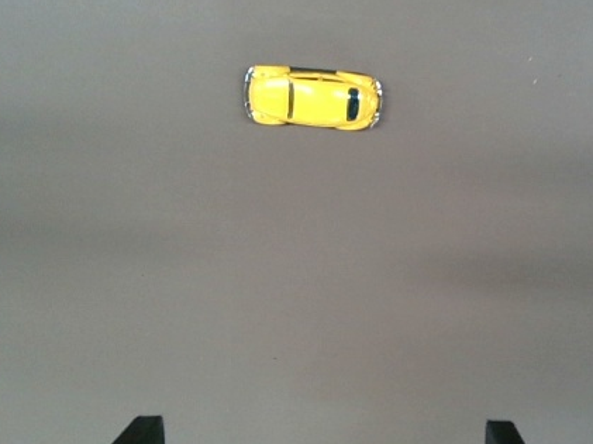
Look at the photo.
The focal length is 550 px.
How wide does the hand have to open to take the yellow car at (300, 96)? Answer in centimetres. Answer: 4.3 centimetres.
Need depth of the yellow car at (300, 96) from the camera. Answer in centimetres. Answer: 42.4 centimetres.
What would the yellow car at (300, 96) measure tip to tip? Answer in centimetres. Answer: 11.1 centimetres.
